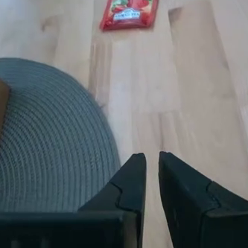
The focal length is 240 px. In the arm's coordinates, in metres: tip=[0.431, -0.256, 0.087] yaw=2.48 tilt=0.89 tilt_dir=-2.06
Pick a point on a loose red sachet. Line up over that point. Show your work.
Loose red sachet: pixel (132, 6)
Spot straight below the gripper: (166, 198)
Offset right in the picture ~ -0.020 m
Offset up in the picture ~ 0.221 m
Picture right, in the arm's axes = (cos(yaw), sin(yaw)) = (cos(2.48), sin(2.48)) = (-0.789, 0.614)
Picture up, in the arm's axes = (-sin(yaw), cos(yaw)) = (-0.614, -0.789)
Move = offset right * picture right + offset up * picture up = -0.020 * (-0.789, 0.614) + 0.221 * (-0.614, -0.789) = (-0.120, -0.187) m
New position = tip + move = (0.431, -0.256) + (-0.120, -0.187) = (0.311, -0.443) m
Distance to move = sqrt((-0.120)**2 + (-0.187)**2) = 0.222 m
Already lined up (within 0.02 m)? 0.222 >= 0.02, so no
